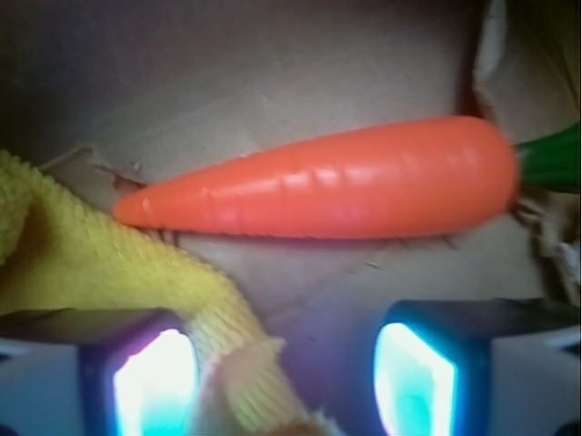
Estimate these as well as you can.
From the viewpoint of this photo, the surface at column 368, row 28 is 0.096 meters away.
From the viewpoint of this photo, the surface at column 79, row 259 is 0.076 meters away.
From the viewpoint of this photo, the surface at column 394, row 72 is 0.097 meters away.
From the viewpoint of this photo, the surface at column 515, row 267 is 0.094 meters away.
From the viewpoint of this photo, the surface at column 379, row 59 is 0.097 meters away.
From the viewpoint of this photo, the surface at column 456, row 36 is 0.097 meters away.
